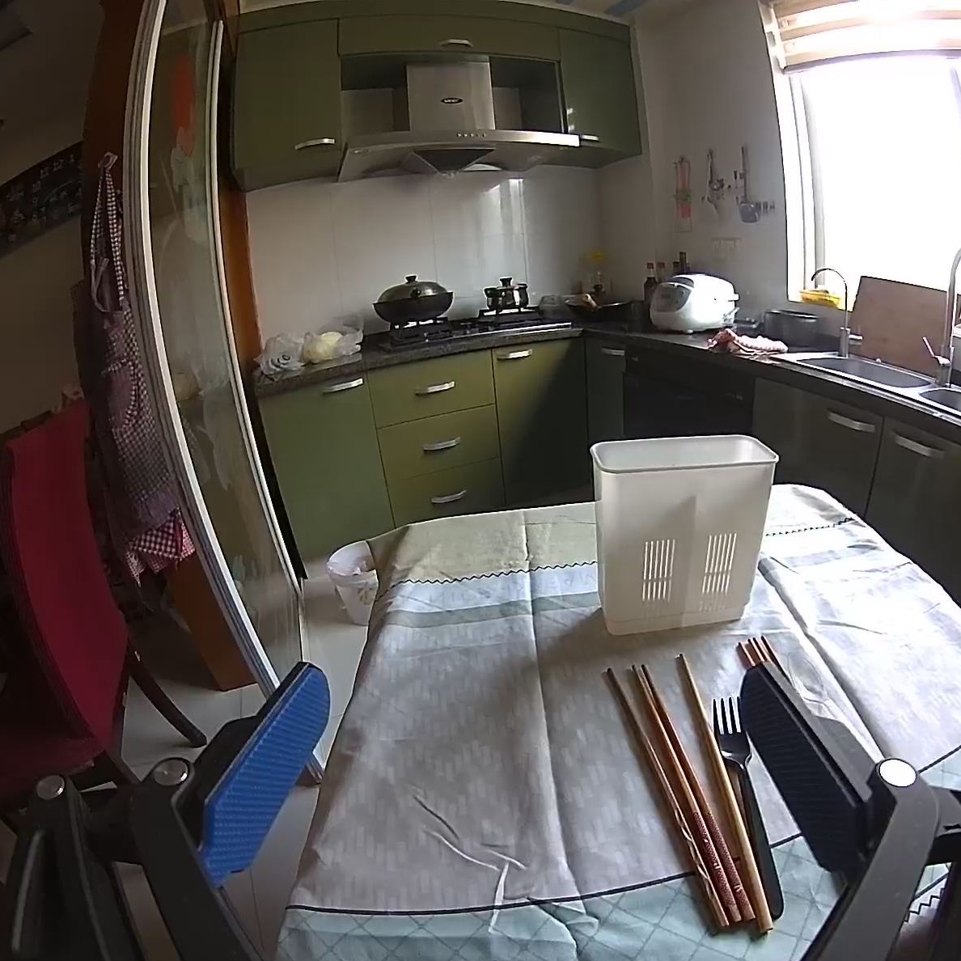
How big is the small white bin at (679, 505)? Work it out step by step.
Actual size ≈ 16.5 cm
Edges: (683, 437), (693, 624)
Size in pixels = √((693 - 683)² + (624 - 437)²) = 187 px
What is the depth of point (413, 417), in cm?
176.7
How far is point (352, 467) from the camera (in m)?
1.749
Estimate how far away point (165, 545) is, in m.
1.022
